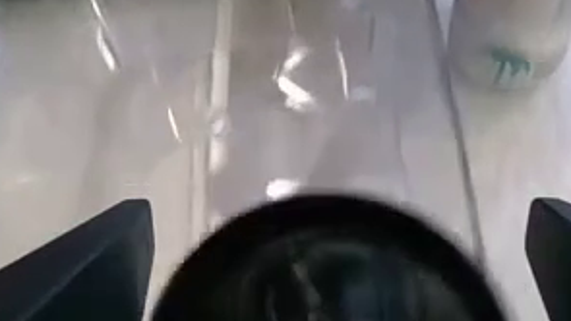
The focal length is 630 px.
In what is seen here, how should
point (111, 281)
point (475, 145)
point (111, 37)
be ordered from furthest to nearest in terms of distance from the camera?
point (111, 37), point (475, 145), point (111, 281)

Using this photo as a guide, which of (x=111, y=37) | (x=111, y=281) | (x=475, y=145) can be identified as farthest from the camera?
(x=111, y=37)

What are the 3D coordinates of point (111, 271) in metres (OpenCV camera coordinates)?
(-0.024, 0.015, 0.088)

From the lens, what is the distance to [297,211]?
0.098 m

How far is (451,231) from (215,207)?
0.338ft

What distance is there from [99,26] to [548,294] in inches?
11.95

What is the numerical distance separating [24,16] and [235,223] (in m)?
0.311

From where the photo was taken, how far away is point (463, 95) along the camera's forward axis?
303 millimetres

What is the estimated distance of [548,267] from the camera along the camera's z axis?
0.100 m

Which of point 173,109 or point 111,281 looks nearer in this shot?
point 111,281

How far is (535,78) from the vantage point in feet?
0.966

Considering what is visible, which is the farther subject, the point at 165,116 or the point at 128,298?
the point at 165,116

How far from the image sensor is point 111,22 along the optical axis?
1.144 ft

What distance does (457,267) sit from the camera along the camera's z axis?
0.093m

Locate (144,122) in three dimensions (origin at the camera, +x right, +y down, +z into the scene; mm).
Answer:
(-70, -19, 311)

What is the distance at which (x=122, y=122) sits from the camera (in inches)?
12.28

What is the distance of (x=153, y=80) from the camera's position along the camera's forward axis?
0.324 metres

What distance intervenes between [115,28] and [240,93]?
3.50 inches

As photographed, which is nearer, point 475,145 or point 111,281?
point 111,281

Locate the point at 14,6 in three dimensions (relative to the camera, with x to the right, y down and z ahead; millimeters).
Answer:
(-159, -90, 362)

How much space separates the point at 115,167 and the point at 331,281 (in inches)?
8.81

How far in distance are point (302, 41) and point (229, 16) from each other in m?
0.046

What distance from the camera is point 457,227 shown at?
10.55 inches
